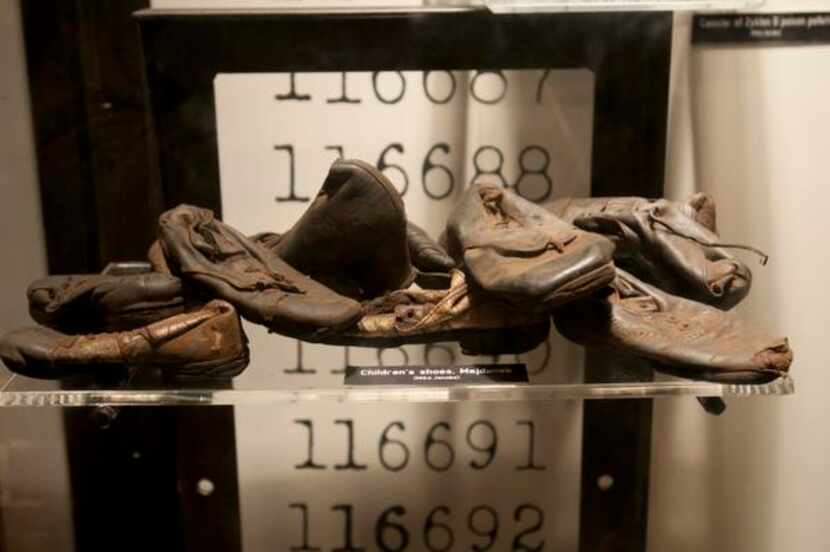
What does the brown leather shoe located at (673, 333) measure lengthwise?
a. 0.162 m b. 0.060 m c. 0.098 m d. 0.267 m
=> a. 0.162 m
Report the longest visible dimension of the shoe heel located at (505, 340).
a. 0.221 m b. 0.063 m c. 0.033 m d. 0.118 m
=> b. 0.063 m
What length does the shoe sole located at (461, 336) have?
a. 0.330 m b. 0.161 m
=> b. 0.161 m
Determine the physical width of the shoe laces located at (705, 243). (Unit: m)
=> 0.004 m
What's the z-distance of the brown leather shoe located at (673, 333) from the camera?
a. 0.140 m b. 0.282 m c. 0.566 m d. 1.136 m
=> d. 1.136 m
